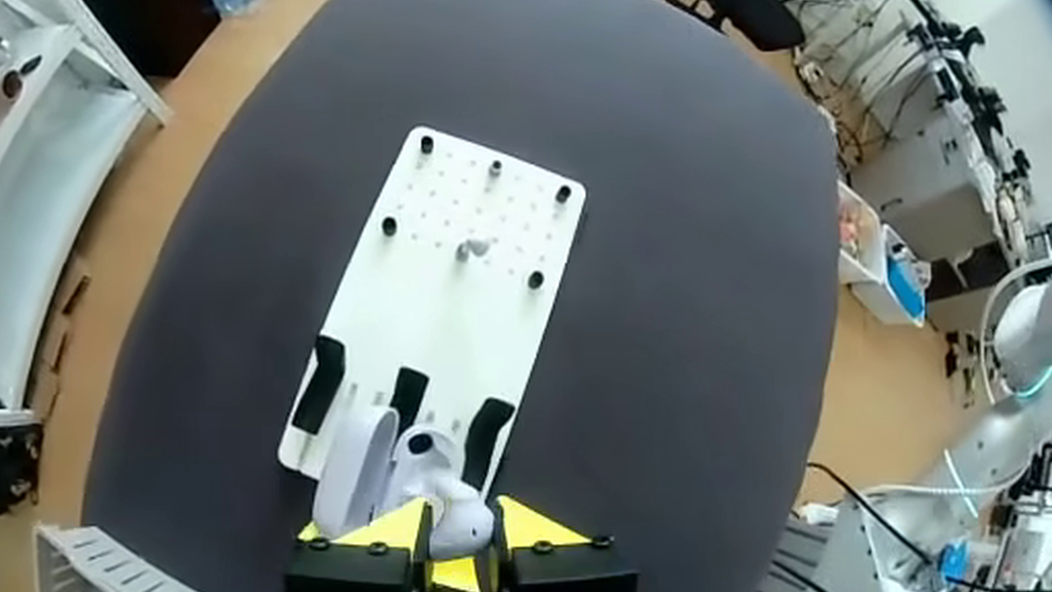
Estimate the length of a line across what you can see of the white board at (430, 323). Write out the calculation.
Actual span ≈ 15.8 cm
Edge pixels: (340, 290), (533, 362)
Span in the image = sqrt((533 - 340)^2 + (362 - 290)^2) = 206 px
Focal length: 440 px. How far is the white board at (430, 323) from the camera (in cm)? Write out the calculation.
Depth = focal length * actual span / span in the image = 440 * 15.8 / 206 = 33.7 cm
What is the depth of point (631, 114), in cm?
37.7
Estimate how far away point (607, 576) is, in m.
0.075
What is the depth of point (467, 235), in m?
0.337
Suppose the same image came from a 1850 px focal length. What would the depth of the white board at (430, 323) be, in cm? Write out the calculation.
Depth = focal length * actual span / span in the image = 1850 * 15.8 / 206 = 141.9 cm
